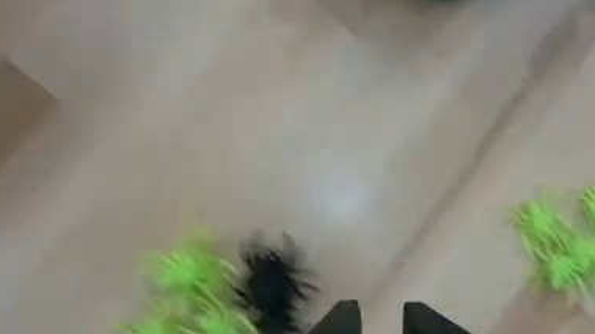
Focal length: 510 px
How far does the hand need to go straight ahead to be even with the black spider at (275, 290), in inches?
3.5in.
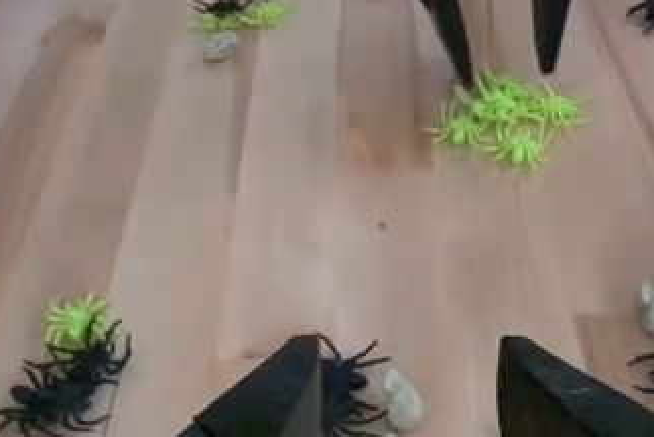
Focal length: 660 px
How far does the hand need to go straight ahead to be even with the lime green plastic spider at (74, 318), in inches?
5.1in.
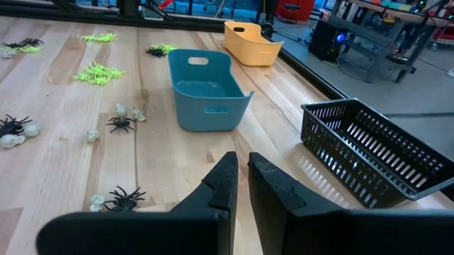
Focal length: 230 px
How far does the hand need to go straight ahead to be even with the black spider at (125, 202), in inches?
4.2in.
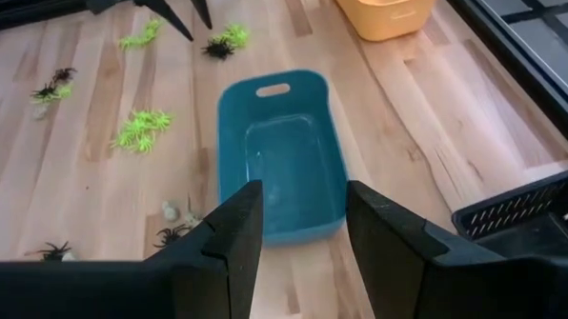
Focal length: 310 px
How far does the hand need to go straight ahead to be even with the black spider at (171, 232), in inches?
5.6in.
